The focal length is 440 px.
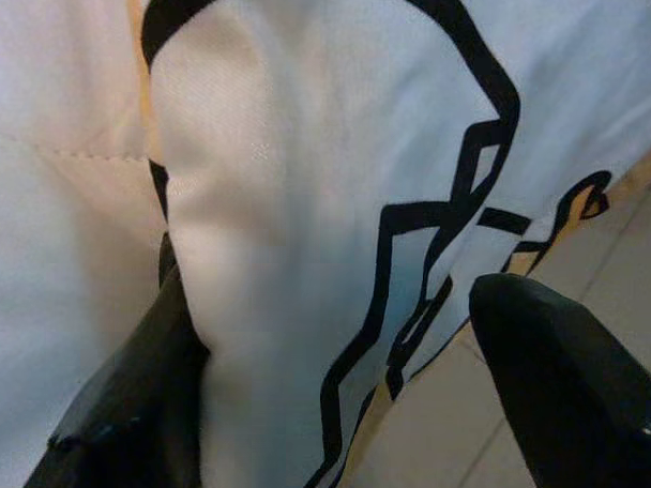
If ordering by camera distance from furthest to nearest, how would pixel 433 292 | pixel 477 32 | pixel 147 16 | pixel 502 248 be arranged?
pixel 502 248, pixel 433 292, pixel 477 32, pixel 147 16

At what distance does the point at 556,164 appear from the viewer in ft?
0.440

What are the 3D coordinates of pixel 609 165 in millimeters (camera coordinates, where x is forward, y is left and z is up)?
(167, -109, 30)

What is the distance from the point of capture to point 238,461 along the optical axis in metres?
0.069

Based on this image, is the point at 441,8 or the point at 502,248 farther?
the point at 502,248

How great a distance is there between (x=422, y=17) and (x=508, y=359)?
6.5 cm

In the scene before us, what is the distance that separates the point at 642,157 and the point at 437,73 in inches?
5.89

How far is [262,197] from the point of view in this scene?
0.061 m

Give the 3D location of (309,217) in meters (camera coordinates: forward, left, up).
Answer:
(0.066, 0.002, 0.004)

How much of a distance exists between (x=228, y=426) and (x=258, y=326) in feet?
0.056

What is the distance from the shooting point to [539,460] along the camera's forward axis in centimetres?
7.6

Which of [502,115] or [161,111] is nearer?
[161,111]

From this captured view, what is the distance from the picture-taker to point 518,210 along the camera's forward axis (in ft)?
0.451

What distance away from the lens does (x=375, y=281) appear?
0.084 metres

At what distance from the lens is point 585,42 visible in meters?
0.108

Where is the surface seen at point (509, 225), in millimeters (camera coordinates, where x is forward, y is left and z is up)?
(140, -59, 6)

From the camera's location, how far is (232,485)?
0.229 feet

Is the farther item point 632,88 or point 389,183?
point 632,88

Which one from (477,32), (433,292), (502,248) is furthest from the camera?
(502,248)

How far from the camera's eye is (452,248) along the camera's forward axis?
4.39 inches

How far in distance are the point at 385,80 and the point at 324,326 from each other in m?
0.042

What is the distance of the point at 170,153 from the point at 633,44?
131mm

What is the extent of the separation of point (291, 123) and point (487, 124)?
0.179ft
